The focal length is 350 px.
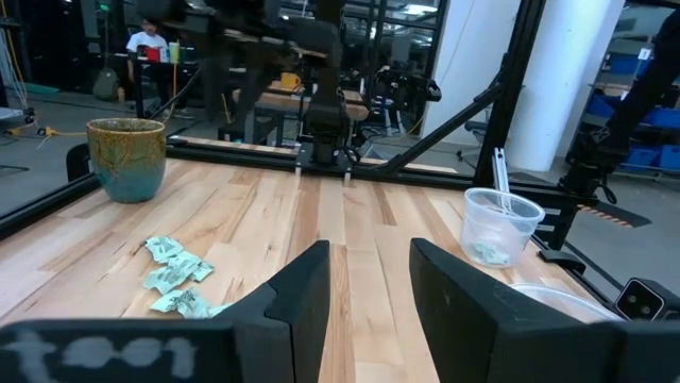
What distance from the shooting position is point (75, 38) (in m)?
3.922

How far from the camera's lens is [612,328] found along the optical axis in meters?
0.037

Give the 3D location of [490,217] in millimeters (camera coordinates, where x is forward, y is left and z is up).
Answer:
(456, -196, -31)

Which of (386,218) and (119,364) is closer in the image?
(119,364)

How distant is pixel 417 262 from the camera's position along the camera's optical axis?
0.320 ft

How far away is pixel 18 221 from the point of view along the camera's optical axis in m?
0.415

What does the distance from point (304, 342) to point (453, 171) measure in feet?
2.834

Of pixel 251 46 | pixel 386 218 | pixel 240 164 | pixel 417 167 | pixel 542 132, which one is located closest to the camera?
pixel 251 46

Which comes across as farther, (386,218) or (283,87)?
(283,87)

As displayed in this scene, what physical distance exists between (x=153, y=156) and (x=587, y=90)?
4.439m

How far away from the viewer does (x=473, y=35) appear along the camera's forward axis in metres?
3.239

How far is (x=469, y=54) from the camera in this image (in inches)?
129.22

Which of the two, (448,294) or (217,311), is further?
(217,311)

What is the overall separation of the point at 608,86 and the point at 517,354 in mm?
4739

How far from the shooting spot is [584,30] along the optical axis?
320.1 centimetres

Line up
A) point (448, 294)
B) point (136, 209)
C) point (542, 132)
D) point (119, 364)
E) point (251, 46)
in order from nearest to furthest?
1. point (119, 364)
2. point (448, 294)
3. point (251, 46)
4. point (136, 209)
5. point (542, 132)

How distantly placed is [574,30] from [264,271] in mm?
3982

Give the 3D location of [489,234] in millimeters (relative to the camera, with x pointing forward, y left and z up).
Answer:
(467, -200, -55)

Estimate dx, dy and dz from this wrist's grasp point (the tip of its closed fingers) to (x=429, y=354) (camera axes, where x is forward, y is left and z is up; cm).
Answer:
(19.9, -6.8, -12.6)

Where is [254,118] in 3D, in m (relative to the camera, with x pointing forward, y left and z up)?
(1.960, 0.503, 0.430)

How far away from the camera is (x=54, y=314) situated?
29.6 cm

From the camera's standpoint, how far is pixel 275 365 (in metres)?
0.046

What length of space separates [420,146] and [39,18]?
503.2 cm

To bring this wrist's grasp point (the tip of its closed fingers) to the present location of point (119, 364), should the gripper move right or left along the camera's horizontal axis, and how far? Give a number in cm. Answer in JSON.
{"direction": "left", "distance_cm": 3.3}

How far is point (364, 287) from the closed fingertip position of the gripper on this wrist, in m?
0.299

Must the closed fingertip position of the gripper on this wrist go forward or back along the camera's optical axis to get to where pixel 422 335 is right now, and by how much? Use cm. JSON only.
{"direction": "forward", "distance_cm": 22.2}

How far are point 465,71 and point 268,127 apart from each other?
2.137 meters
